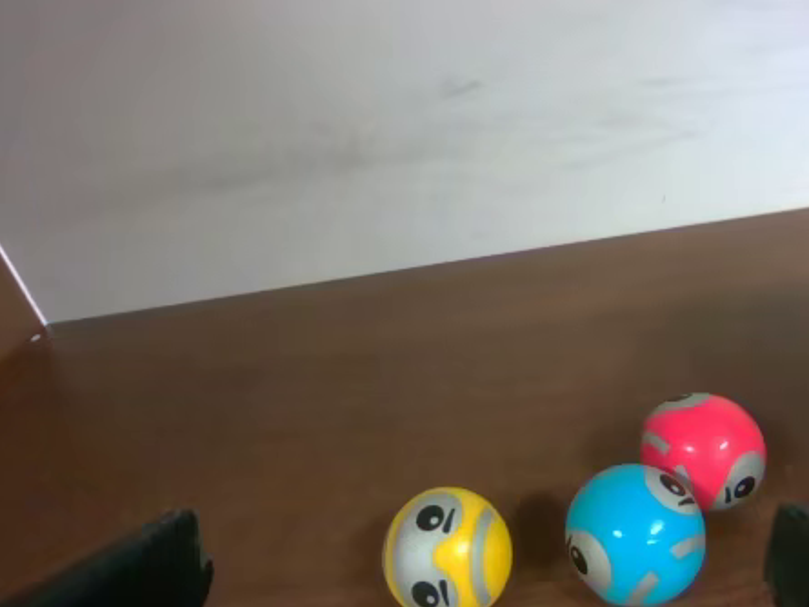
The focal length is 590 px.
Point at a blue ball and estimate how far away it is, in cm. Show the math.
Position in the image: (633, 529)
Endpoints: (635, 464), (635, 606)
Apparent size = 606 - 464 = 142 px
Physical size: about 5.7 cm
Depth = focal length * physical size / apparent size = 590 * 5.7 / 142 = 23.7 cm
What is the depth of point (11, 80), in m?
0.55
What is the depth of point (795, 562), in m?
0.09
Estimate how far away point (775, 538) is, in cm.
9.5
